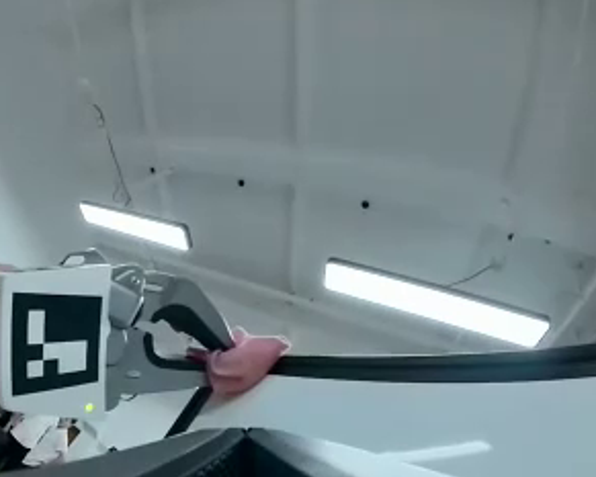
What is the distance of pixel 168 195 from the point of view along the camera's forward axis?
3.08 metres

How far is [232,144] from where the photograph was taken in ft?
8.36

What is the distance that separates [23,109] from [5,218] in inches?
49.94

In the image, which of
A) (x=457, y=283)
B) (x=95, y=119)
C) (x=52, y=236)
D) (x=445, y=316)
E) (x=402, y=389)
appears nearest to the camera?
(x=402, y=389)

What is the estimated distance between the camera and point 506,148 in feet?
6.09

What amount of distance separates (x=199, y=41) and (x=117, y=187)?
6.551ft

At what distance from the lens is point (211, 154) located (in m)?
2.66

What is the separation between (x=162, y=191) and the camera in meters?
3.08

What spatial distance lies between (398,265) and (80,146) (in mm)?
3714

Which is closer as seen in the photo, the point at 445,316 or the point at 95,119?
the point at 445,316

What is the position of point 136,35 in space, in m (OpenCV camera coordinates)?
(-1.325, -1.832, 2.289)

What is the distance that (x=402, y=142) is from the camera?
2.10m

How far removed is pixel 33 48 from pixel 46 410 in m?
4.00

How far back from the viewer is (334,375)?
0.22m

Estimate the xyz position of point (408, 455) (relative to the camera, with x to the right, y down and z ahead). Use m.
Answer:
(0.069, 0.122, 0.153)

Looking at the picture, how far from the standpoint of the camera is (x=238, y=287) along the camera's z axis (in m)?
3.29
